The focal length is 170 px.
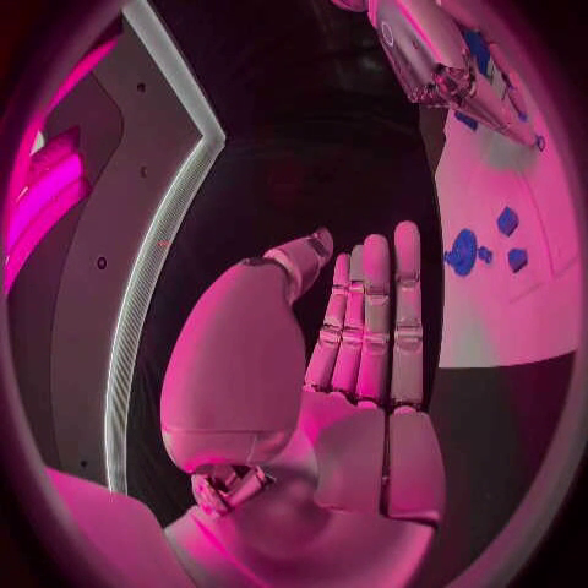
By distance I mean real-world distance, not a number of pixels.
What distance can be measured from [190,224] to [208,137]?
0.946 m

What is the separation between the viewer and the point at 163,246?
47.31 inches

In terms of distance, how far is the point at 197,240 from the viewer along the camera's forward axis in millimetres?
1098

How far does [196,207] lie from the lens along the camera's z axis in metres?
1.254

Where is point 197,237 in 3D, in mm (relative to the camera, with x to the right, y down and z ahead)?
(-740, -347, 1113)

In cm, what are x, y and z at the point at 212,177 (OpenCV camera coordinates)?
(-77.9, -88.1, 131.2)

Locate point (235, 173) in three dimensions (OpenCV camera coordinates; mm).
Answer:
(-468, -760, 1136)

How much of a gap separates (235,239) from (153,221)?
963mm

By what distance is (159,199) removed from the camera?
112.7 centimetres

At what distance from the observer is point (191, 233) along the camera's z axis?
1.166 meters

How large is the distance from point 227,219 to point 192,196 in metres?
0.768

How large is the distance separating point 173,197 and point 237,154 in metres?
0.684

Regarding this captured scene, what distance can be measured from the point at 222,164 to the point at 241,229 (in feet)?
2.801

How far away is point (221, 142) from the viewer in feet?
4.997

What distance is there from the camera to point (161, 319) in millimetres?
1060

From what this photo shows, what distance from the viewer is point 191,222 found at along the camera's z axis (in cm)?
121.7

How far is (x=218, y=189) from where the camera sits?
117.9cm

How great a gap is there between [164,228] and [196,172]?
57.6cm
